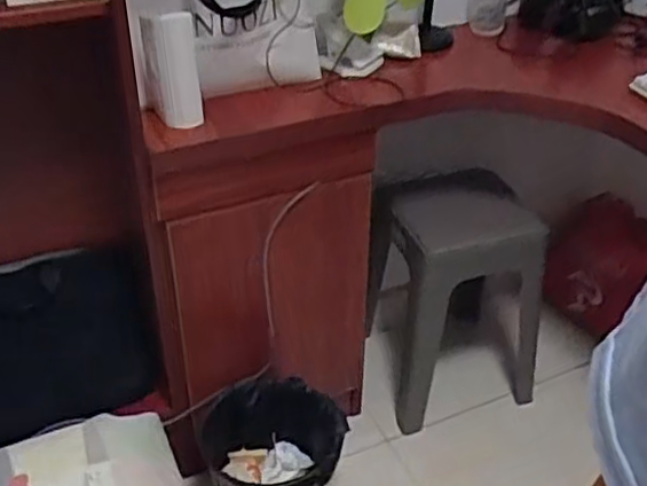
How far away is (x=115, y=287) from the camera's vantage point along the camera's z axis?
1.38 metres

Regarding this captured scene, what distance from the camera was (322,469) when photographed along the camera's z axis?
133.9 cm

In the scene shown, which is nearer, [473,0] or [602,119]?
[602,119]

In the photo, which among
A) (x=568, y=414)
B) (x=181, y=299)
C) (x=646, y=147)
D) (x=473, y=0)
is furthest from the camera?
(x=568, y=414)

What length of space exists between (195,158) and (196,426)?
579 mm

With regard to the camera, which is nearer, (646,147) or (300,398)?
(646,147)

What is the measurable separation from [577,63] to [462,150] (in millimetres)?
321

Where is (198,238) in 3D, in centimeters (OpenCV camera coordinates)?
(-21.1, -0.7, 132.7)

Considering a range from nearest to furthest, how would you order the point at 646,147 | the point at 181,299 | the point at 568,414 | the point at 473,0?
the point at 646,147
the point at 181,299
the point at 473,0
the point at 568,414

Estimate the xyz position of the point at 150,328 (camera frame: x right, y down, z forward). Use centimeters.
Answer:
(-31.9, 15.8, 144.4)

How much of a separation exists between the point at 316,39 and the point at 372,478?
899 mm

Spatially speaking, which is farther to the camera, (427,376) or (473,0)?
(427,376)

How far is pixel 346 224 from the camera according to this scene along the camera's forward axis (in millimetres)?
1463

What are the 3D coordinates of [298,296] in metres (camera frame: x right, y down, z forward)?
(-0.049, 0.103, 1.504)

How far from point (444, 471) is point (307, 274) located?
0.56 m

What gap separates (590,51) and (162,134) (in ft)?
2.91

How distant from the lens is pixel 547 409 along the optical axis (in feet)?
6.04

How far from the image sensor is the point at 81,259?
4.488 ft

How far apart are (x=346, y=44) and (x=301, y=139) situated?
23.2cm

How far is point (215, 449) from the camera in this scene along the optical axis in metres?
1.52

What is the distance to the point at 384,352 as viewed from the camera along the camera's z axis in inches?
74.18

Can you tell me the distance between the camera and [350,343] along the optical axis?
166.6 centimetres

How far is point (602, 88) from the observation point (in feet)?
5.28
